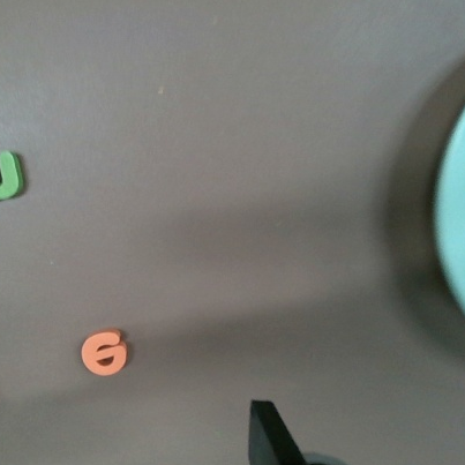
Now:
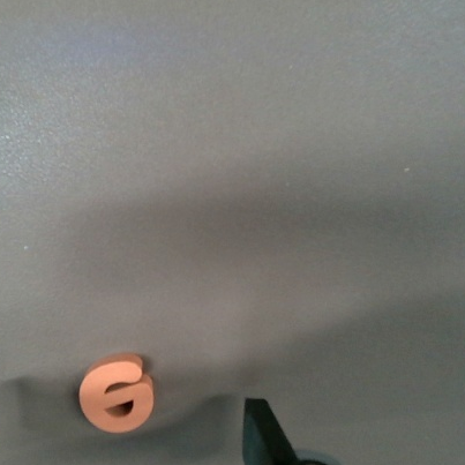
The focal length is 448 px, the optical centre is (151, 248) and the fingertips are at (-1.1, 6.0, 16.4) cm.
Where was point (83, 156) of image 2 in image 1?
[90, 206]
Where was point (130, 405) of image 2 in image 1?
[111, 358]
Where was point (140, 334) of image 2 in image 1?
[120, 315]
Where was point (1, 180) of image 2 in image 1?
[39, 222]
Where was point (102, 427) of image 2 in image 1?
[94, 371]
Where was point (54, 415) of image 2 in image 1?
[65, 365]
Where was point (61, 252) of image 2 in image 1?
[73, 265]
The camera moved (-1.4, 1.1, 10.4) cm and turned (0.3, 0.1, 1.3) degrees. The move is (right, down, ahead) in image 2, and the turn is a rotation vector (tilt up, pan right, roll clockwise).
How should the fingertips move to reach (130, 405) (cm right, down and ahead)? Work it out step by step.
Match in image 1: (111, 358)
Lens distortion: small
With the camera's turn undone = (111, 358) rotated by (-0.3, -0.1, -1.3) degrees = (113, 361)
Shift in y = 361 − 405 = -44 px
Pixels from centre = 361 − 248 = 113 px
Depth = (focal length × move down − pixels from centre × move ahead) ÷ shift = (448 × 1.1 − 113 × 10.4) ÷ (-44) = (492.8 − 1175.2) ÷ (-44) = -682.4 ÷ (-44) = 15.5 cm
Right of the camera = (x − centre x) × depth ÷ focal length = (130 − 151) × 15.5 ÷ 448 = -0.7 cm
Down from the camera = (y − centre y) × depth ÷ focal length = (405 − 248) × 15.5 ÷ 448 = 5.4 cm
From the fingertips = (right, down, depth) − fingertips = (-0.7, 5.4, 15.5) − (-1.1, 6.0, 16.4) = (0.4, -0.6, -0.9) cm
Is that point where the fingertips would close? yes
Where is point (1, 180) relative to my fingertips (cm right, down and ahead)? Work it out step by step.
Match in image 1: (39, 222)
Lens distortion: small
With the camera's turn undone = (39, 222) rotated by (-0.3, -0.1, -1.3) degrees = (38, 227)
Shift in y = 227 − 180 = 47 px
Pixels from centre = 227 − 248 = -21 px
Depth = (focal length × move down − pixels from centre × move ahead) ÷ shift = (448 × 1.1 − (-21) × 10.4) ÷ 47 = (492.8 − (-218.4)) ÷ 47 = 711.2 ÷ 47 = 15.1 cm
Right of the camera = (x − centre x) × depth ÷ focal length = (1 − 151) × 15.1 ÷ 448 = -5.1 cm
Down from the camera = (y − centre y) × depth ÷ focal length = (180 − 248) × 15.1 ÷ 448 = -2.3 cm
From the fingertips = (right, down, depth) − fingertips = (-5.1, -2.3, 15.1) − (-1.1, 6.0, 16.4) = (-4.0, -8.3, -1.3) cm
Is that point where the fingertips would close? no
